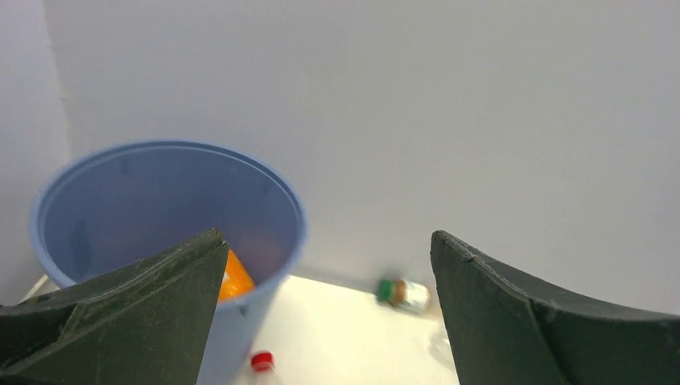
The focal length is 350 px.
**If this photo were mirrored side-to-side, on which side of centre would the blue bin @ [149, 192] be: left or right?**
right

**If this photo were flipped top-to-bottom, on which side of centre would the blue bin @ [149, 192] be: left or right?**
left

